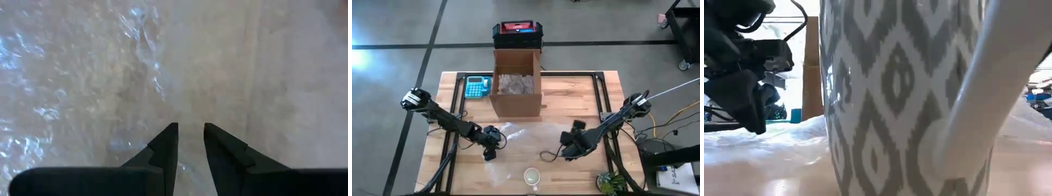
distance from point (328, 103) to the wrinkled wrap near (81, 81), in centimetres? 20.6 centimeters
distance from point (286, 74) to point (217, 36), in centimetres? 7.0 centimeters
distance from point (196, 33) to point (145, 26), in centimetres? 3.9 centimeters
distance from point (80, 115) to point (210, 114), in centimetres? 9.0 centimeters
How much distance separates the camera from point (145, 26), in centimetres? 12.8 centimeters
Depth of the wrinkled wrap near (81, 81) from the viewer, in centimetres? 11.4 centimeters
Identify whichever of point (196, 33) and point (328, 103) lies farther from the camera. point (328, 103)
Need to know the nearer one: point (217, 36) or point (80, 115). point (80, 115)
